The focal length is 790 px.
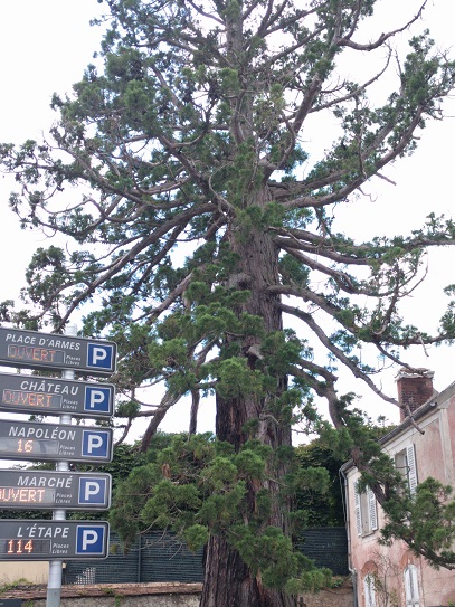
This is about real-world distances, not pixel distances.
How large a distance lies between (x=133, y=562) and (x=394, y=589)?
841 cm

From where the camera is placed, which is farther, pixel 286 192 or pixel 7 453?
pixel 286 192

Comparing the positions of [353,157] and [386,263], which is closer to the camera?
[386,263]

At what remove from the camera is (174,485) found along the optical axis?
9409 mm

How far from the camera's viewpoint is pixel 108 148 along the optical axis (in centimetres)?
1370

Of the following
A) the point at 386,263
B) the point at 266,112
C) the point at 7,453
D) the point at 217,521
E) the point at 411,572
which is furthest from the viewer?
the point at 411,572

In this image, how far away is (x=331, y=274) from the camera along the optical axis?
13644mm

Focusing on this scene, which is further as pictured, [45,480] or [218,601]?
[218,601]

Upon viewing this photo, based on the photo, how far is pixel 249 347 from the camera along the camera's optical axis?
12328mm

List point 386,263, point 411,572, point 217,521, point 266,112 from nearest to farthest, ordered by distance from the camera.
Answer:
1. point 217,521
2. point 386,263
3. point 266,112
4. point 411,572

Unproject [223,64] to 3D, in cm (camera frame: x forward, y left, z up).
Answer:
(1605, 8, 482)

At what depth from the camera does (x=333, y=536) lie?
27.1 m

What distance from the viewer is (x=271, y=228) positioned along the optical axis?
43.5 feet

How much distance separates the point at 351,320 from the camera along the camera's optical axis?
38.9 ft

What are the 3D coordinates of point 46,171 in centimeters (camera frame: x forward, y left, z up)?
(1448, 324, 236)

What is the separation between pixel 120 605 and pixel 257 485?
12.2 m

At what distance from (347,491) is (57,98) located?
684 inches

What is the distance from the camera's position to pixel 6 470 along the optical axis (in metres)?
7.59

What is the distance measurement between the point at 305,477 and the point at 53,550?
4105 mm

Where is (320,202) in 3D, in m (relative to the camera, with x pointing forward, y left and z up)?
(14.74, -1.75, 1.89)

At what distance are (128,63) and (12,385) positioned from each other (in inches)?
317

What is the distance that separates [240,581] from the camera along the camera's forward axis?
39.6 ft

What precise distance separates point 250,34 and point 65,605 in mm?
14914
